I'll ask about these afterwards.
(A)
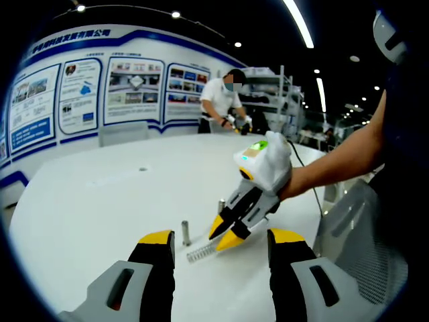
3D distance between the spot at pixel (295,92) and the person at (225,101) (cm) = 215.0
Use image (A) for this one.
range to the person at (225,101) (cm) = 150.3
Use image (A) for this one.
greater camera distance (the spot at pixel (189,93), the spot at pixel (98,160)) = spot at pixel (189,93)
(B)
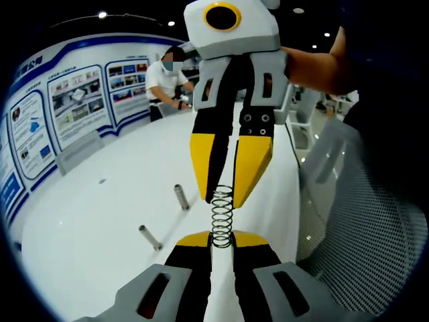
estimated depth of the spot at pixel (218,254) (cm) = 18.2
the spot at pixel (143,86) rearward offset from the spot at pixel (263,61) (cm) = 200.7
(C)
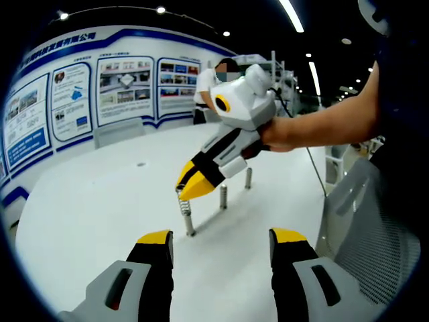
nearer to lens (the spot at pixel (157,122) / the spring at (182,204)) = spring at (182,204)
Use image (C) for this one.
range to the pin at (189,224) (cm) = 22.0
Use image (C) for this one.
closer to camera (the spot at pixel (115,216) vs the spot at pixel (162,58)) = spot at pixel (115,216)
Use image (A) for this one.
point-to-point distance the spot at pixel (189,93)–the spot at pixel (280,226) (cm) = 267.5
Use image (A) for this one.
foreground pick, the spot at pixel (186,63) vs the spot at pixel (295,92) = spot at pixel (186,63)
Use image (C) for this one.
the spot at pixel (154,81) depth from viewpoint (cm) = 187.8
